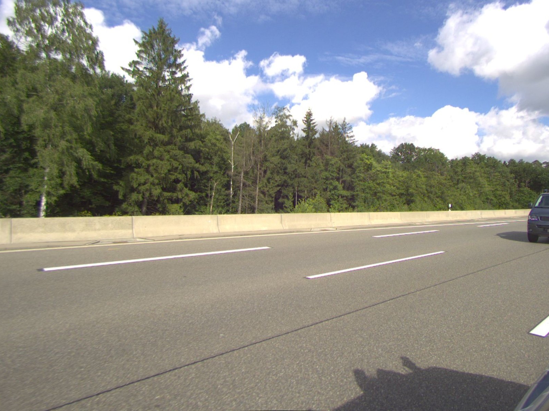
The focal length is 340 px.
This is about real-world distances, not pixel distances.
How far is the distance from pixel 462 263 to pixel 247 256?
17.5 feet

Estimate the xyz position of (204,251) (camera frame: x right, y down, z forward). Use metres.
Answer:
(-2.04, 1.28, 9.99)

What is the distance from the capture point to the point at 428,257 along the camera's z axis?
915cm

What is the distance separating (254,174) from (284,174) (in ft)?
22.1

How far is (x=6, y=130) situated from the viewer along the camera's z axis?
3127 centimetres

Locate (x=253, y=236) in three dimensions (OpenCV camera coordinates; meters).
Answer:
(-0.86, 1.24, 14.38)

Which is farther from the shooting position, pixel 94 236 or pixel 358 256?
pixel 94 236

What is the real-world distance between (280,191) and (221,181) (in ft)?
45.4

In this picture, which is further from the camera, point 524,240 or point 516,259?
point 524,240

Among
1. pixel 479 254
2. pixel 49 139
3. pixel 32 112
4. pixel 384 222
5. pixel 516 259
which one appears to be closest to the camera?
pixel 516 259

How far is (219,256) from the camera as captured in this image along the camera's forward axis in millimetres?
9025

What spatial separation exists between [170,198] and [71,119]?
1894 centimetres

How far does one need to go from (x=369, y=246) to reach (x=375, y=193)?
59772 millimetres

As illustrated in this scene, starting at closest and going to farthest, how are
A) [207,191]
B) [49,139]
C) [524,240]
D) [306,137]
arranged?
[524,240] → [49,139] → [207,191] → [306,137]

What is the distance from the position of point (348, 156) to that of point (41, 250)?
57303 mm

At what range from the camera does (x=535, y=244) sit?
12.0 metres

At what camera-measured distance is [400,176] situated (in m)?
77.1

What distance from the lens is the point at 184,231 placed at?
45.5 feet

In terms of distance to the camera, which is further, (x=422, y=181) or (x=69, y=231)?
(x=422, y=181)

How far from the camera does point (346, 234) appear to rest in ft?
50.2

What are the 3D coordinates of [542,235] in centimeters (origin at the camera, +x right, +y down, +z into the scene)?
(1097, 118, 1366)

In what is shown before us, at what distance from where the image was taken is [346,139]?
63243 millimetres

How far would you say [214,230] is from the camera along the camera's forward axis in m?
14.6
